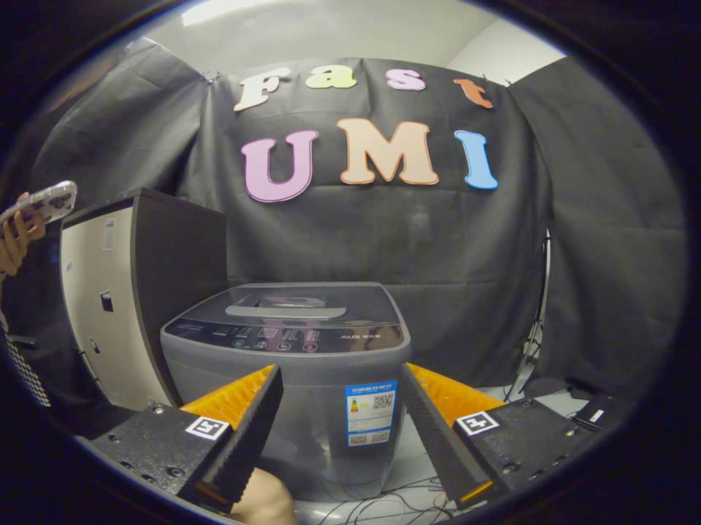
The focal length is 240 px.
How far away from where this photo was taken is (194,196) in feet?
2.545

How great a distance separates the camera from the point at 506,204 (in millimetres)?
744

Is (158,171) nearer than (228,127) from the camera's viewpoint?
Yes

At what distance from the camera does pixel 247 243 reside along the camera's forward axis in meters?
0.785

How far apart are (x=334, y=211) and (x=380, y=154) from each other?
27.6 cm

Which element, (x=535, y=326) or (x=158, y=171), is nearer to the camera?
(x=158, y=171)

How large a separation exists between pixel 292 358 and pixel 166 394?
27.3cm

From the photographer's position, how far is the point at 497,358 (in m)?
0.793

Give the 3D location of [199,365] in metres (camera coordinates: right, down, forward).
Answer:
(-0.191, 0.149, 0.232)

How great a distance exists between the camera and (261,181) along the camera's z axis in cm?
77.2

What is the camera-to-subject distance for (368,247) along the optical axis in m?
0.758

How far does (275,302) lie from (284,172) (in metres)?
0.576

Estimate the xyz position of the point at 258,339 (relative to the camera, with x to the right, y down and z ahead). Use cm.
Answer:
(-11.5, 11.0, 26.9)

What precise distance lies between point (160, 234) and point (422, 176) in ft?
2.478

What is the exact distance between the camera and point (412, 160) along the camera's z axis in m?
0.730

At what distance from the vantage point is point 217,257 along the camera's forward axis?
1.629 ft

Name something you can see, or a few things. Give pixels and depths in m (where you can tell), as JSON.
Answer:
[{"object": "phone", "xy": [38, 208]}, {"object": "grey top-loading washing machine", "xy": [288, 364], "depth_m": 0.225}, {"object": "tall cabinet", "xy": [123, 292]}, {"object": "thin stand", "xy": [539, 321], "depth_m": 0.808}, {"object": "labelled sticker", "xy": [370, 412], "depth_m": 0.230}]
